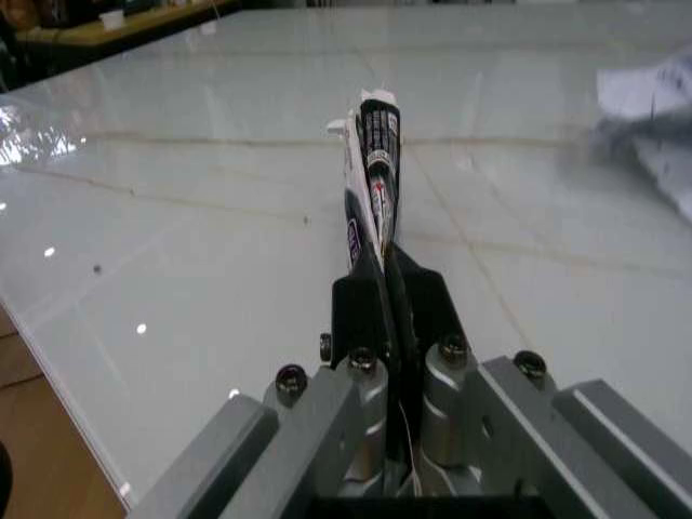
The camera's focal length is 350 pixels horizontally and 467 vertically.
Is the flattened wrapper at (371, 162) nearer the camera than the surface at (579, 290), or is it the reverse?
The flattened wrapper at (371, 162)
